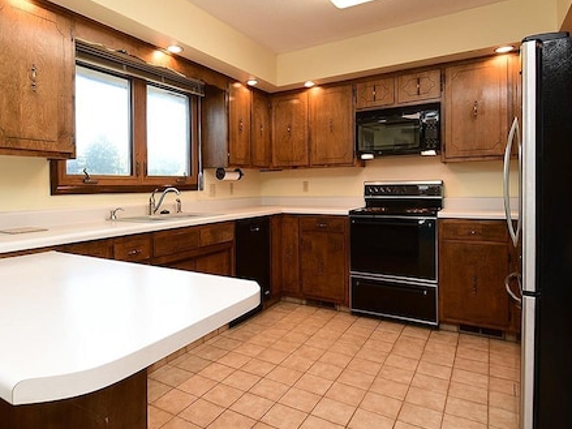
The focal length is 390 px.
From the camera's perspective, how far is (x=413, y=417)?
2107 millimetres

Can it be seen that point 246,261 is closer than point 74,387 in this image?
No

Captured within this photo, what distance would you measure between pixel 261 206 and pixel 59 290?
358 centimetres

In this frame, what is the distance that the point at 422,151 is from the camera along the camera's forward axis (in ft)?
11.6

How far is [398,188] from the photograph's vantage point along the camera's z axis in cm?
384

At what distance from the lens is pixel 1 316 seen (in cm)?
77

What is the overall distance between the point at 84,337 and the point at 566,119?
70.4 inches

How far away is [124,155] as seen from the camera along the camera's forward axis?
115 inches

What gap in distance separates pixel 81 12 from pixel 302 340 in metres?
2.68

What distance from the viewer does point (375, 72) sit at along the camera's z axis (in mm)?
3633

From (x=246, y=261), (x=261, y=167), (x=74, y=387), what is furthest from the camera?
(x=261, y=167)

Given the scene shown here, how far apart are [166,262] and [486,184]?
9.25 feet

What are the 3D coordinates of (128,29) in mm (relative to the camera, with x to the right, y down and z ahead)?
(-1052, -1232, 2407)

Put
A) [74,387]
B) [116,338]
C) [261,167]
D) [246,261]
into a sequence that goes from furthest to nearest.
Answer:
[261,167] → [246,261] → [116,338] → [74,387]

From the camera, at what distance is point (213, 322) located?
79 cm

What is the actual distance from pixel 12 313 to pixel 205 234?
6.94ft

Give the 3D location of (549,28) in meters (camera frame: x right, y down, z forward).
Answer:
(1.87, -1.35, 2.97)

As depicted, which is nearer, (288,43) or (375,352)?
(375,352)

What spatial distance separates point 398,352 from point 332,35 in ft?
8.91

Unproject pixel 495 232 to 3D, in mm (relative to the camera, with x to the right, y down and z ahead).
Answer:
(1540, 126, 3118)

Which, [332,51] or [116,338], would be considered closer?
[116,338]

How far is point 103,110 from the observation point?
2.71m

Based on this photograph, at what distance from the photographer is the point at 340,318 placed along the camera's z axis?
3.53 meters
